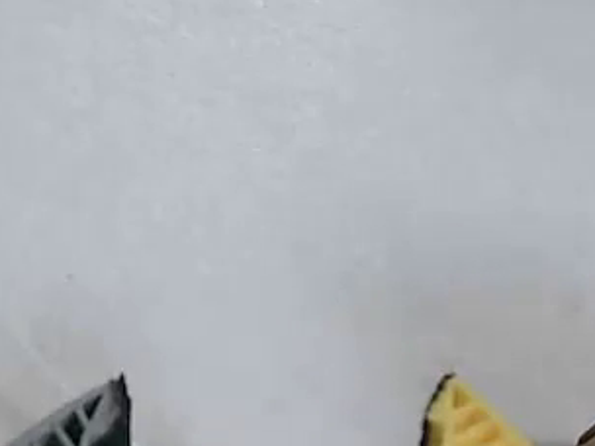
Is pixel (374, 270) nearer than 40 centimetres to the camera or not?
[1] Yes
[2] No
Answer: 1
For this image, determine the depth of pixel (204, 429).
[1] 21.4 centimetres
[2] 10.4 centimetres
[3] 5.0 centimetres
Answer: 1
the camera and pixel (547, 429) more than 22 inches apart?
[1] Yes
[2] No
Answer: 2
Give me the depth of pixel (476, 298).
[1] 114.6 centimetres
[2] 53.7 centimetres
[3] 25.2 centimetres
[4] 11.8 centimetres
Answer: 3
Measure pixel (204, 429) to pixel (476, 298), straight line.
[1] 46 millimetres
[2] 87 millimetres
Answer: 2
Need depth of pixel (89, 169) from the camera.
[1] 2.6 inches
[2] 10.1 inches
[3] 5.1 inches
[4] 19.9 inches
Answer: 2
